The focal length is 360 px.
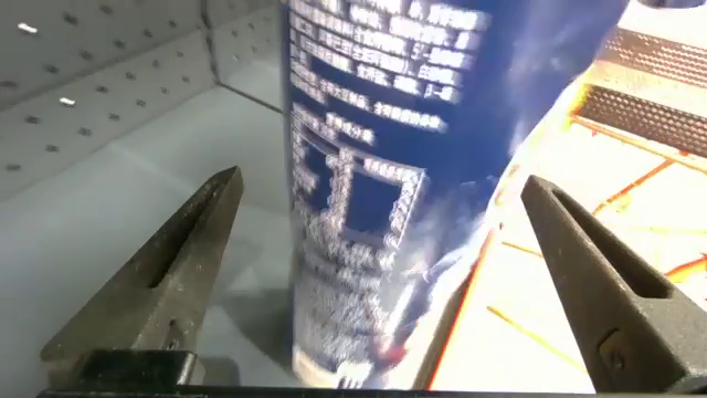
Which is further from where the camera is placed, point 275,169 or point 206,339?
point 275,169

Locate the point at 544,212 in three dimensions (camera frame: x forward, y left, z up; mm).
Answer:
(113, -60, -2)

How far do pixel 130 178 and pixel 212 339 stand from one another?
0.406 ft

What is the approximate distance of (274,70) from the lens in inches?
13.42

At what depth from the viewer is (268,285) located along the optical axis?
0.667ft

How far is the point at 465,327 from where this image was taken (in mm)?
209

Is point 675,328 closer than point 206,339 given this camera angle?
Yes

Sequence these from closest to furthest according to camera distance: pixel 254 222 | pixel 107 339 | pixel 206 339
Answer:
pixel 107 339 < pixel 206 339 < pixel 254 222

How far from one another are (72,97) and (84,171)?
4.6 cm

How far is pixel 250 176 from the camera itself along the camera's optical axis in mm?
252

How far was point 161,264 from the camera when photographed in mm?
85

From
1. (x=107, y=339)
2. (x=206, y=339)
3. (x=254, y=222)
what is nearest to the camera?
(x=107, y=339)

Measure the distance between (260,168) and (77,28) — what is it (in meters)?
0.136

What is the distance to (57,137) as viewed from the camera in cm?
22.2

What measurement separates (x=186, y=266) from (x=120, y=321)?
0.060ft

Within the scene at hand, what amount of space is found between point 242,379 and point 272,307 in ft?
0.123

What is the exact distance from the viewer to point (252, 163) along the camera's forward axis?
0.260 m

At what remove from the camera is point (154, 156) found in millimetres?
249

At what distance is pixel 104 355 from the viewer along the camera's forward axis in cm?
6.4

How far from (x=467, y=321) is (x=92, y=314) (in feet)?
0.621

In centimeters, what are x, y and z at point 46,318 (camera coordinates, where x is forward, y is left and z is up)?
(17.4, 14.7, -5.4)

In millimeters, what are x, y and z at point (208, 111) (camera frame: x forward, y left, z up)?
(288, 115, 76)

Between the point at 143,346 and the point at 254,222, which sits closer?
the point at 143,346
